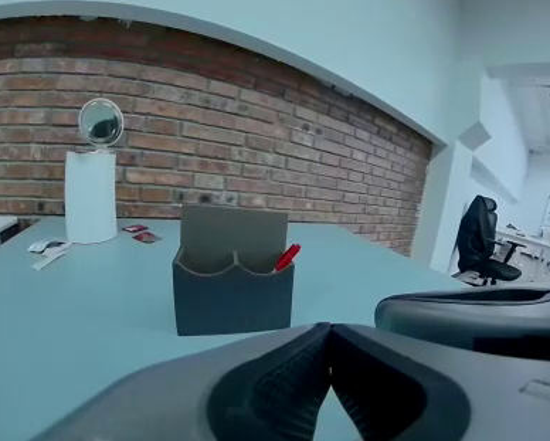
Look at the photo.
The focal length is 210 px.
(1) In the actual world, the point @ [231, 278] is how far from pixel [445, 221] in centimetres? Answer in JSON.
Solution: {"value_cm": 161.3}
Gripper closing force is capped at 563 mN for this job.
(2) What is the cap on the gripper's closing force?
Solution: The closing force is capped at 563 mN.
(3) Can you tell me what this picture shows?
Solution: A gripper's view of a pale blue-green tabletop with a dark gray box holding a red item, a white cylinder with a round mirror above it, a few small items, a brick wall behind, and a black office chair off to the right.
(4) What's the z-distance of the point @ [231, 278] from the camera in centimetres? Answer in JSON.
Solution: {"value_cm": 26.6}
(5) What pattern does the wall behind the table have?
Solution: Rows of reddish-brown bricks
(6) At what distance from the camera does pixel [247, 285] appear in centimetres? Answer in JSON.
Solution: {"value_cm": 27.2}
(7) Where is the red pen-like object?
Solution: It is sticking out of the right side of the dark gray box on the table.
